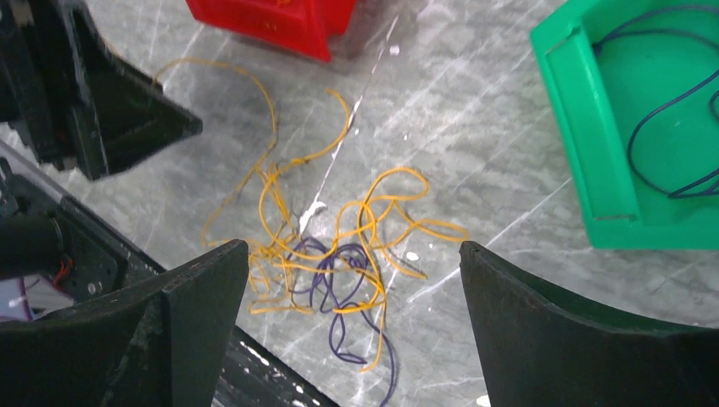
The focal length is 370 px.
the green plastic bin seen at (593,97) L-R distance from jaws: Right by 113 mm
side offset the red plastic bin seen at (291,23): Left by 42 mm
